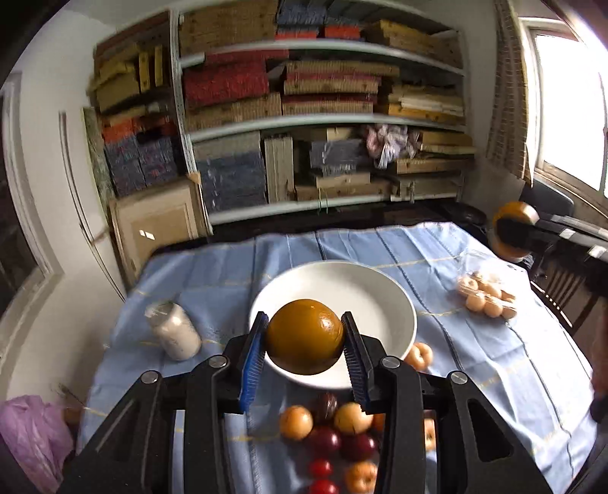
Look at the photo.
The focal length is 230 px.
Q: How far does the spot at (381, 171) lie from the point of view of this shot in cm? Roughly is fine. Spell it out.
A: one hundred thirty-seven centimetres
Q: Compare the spot at (223, 103) with the spot at (360, 123): which one is closer to the camera?
A: the spot at (223, 103)
Q: What's the range from the camera to the spot at (156, 135) in cm? Roughly is fine. Spell it out.
A: one hundred thirteen centimetres
